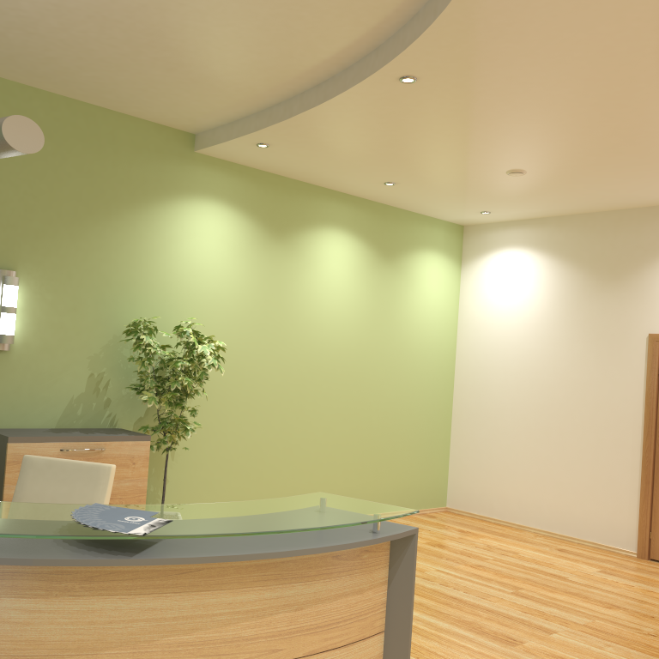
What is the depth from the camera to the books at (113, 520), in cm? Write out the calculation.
Edges: (72, 513), (146, 524)
Actual size across the view ~ 21.0 cm
Size in the image = sqrt((146 - 72)**2 + (524 - 513)**2) = 75 px
Focal length ~ 760 px
Depth = focal length * actual size / size in the image = 760 * 21.0 / 75 = 212.8 cm
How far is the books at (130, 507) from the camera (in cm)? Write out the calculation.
Edges: (103, 505), (158, 511)
Actual size across the view ~ 16.1 cm
Size in the image = sqrt((158 - 103)**2 + (511 - 505)**2) = 55 px
Depth = focal length * actual size / size in the image = 760 * 16.1 / 55 = 222.5 cm
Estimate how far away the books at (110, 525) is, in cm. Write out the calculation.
Edges: (75, 519), (151, 521)
Actual size across the view ~ 21.0 cm
Size in the image = sqrt((151 - 75)**2 + (521 - 519)**2) = 76 px
Depth = focal length * actual size / size in the image = 760 * 21.0 / 76 = 210.0 cm
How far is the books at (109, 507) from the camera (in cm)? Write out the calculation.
Edges: (71, 512), (158, 513)
Actual size across the view ~ 25.0 cm
Size in the image = sqrt((158 - 71)**2 + (513 - 512)**2) = 87 px
Depth = focal length * actual size / size in the image = 760 * 25.0 / 87 = 218.4 cm
